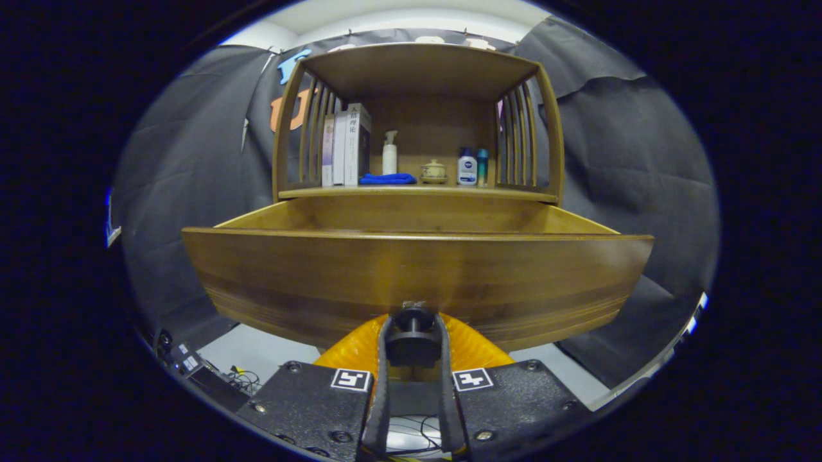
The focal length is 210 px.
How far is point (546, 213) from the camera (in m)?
0.33
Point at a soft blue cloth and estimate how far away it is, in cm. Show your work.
Position in the image: (398, 178)
Edges: (360, 179), (415, 179)
Size in the image = 415 - 360 = 55 px
Real size ≈ 14.3 cm
Distance = focal length × real size / size in the image = 210 × 14.3 / 55 = 54.6 cm
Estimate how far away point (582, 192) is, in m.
0.66
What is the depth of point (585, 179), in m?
0.62
